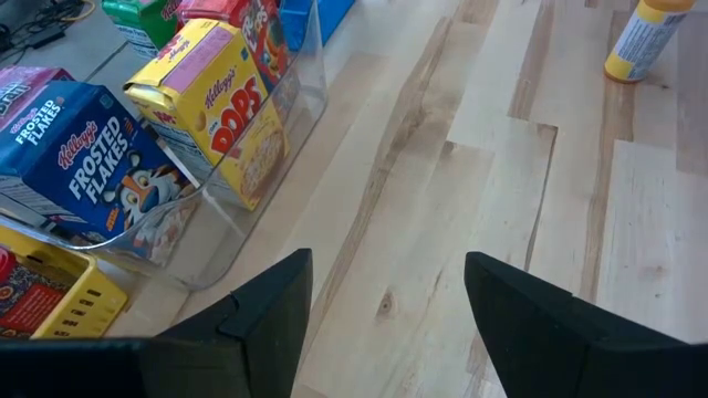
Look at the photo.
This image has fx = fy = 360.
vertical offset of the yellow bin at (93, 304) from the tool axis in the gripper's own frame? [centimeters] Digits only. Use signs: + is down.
9.3
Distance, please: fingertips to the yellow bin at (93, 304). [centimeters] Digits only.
23.7
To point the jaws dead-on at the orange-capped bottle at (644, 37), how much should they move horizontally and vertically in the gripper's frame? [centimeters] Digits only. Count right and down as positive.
22.3, -8.4
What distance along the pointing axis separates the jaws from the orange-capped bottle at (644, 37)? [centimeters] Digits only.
22.2
